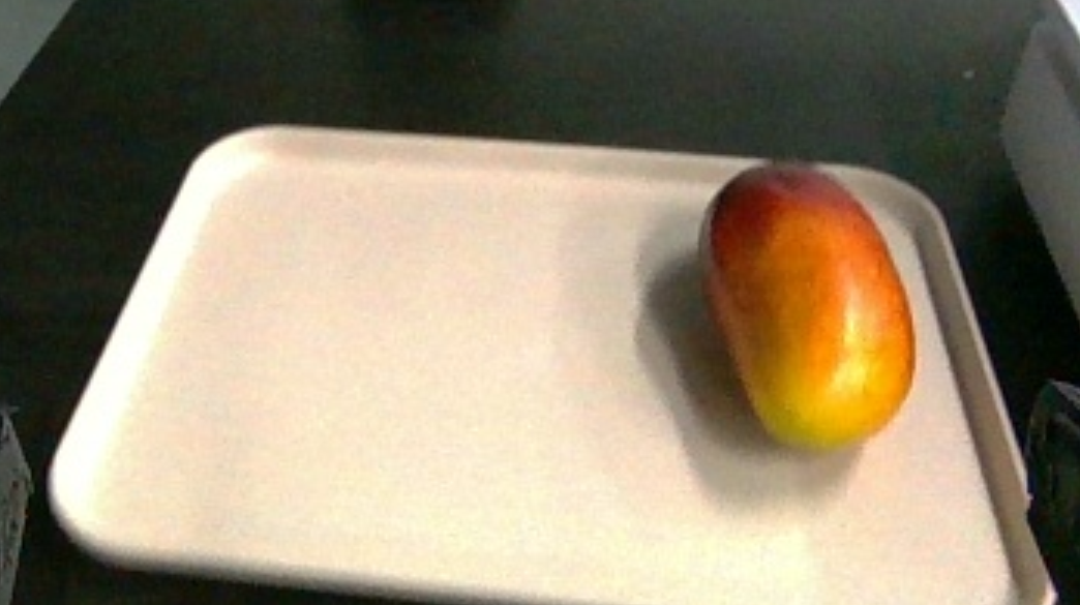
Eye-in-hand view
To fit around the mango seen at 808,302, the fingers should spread 6.1 centimetres.
